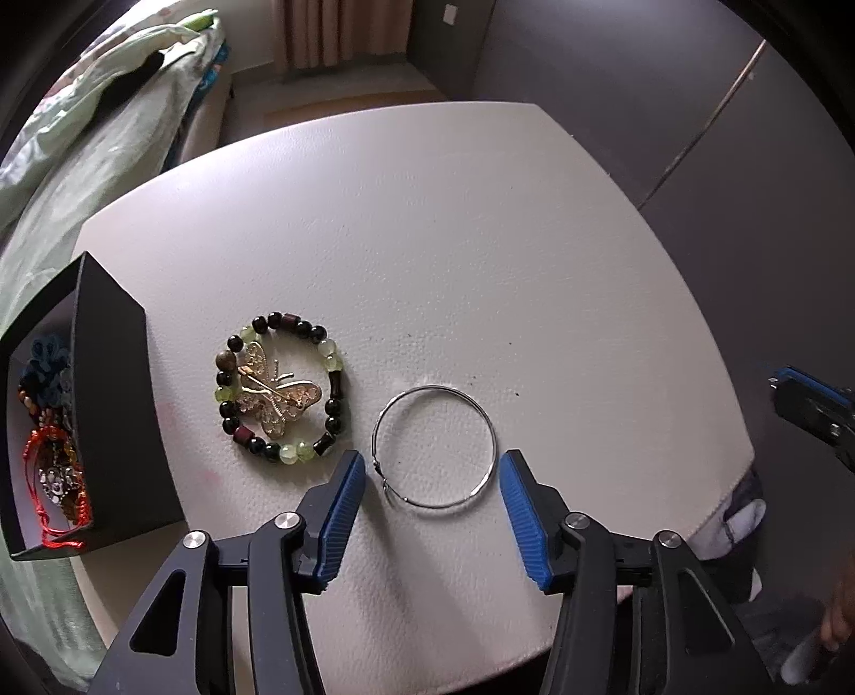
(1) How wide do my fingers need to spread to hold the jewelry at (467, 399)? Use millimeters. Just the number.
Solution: 52
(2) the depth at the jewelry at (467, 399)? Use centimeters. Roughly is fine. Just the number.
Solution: 14
